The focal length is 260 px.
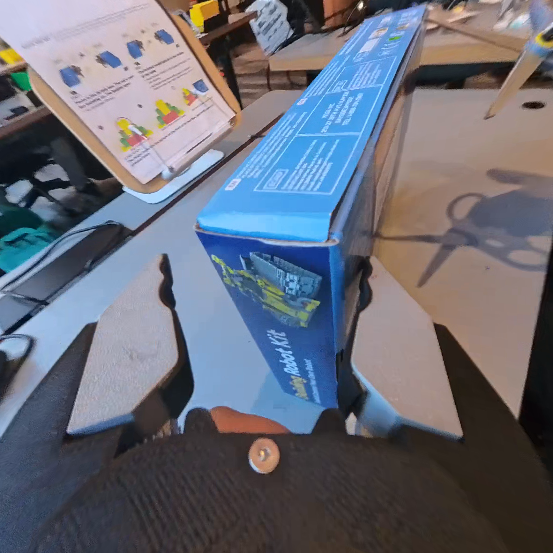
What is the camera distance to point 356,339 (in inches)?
3.18

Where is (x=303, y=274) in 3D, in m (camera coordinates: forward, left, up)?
(0.100, -0.010, 0.001)

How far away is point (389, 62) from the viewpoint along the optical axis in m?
0.168

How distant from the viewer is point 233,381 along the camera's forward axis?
283 mm

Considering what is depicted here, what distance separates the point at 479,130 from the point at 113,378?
67.5 cm

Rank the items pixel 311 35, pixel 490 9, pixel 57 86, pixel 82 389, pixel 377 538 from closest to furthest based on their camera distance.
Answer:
1. pixel 377 538
2. pixel 82 389
3. pixel 57 86
4. pixel 490 9
5. pixel 311 35

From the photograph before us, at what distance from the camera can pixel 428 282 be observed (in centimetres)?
32.0

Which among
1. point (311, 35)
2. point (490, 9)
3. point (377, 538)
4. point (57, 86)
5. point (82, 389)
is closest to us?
point (377, 538)

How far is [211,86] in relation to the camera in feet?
1.788

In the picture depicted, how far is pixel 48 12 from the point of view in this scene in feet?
1.244

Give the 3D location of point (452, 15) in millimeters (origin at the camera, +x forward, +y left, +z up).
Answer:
(659, -436, 651)

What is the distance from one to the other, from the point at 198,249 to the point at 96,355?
1.229 feet

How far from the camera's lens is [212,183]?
0.560 m

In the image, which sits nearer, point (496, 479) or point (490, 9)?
point (496, 479)

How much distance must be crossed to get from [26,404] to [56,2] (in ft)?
2.073

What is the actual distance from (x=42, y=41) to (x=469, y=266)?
26.46 inches

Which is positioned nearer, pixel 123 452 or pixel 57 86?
pixel 123 452

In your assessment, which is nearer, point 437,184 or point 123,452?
point 123,452

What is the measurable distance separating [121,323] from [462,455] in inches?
3.80

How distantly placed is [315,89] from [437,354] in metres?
0.171

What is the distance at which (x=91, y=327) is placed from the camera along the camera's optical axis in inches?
3.20

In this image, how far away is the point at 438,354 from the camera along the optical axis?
77mm

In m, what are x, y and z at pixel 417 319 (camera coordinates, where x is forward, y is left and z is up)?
(0.089, -0.047, -0.015)
